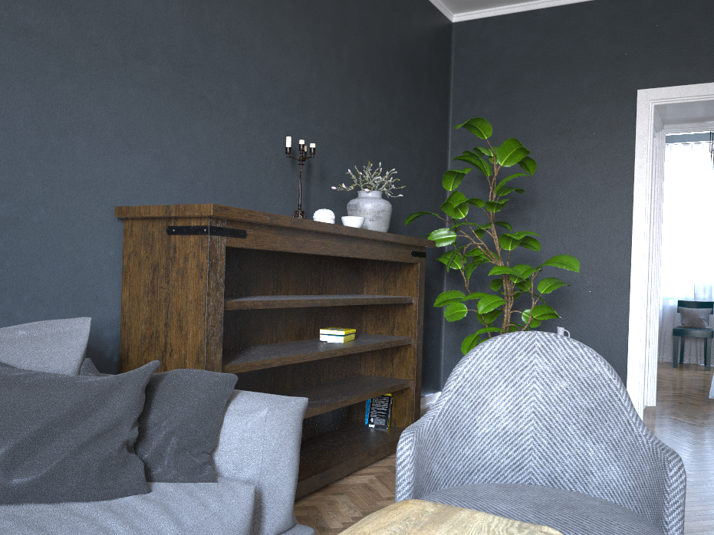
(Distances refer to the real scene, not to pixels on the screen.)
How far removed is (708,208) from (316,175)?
6673mm

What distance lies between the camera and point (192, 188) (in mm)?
2815

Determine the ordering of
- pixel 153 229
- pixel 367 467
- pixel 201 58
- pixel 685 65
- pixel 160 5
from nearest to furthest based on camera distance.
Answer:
pixel 153 229
pixel 160 5
pixel 201 58
pixel 367 467
pixel 685 65

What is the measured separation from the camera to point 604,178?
15.5 feet

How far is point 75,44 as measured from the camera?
90.8 inches

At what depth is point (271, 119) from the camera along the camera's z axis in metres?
3.28

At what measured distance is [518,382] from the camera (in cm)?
185

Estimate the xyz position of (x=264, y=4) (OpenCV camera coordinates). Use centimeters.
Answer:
(-43, -123, 321)

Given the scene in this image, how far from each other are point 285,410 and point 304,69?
85.4 inches

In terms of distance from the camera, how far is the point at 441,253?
5.23 meters

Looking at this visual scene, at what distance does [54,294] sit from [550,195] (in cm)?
364

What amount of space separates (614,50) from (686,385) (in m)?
3.53

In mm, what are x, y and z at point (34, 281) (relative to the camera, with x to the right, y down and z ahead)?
(-1035, 46, 2182)

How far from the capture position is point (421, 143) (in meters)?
4.85

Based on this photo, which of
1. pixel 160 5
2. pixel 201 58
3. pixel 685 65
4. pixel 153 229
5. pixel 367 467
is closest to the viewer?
pixel 153 229

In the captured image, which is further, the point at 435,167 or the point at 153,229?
the point at 435,167

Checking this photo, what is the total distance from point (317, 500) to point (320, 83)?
2131 mm

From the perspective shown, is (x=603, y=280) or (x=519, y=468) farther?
(x=603, y=280)

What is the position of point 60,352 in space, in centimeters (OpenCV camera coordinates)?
(-81, 23, 186)

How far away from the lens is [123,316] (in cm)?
246

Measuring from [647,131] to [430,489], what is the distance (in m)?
3.67

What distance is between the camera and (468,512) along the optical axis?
1158mm

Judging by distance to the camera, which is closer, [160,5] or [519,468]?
[519,468]
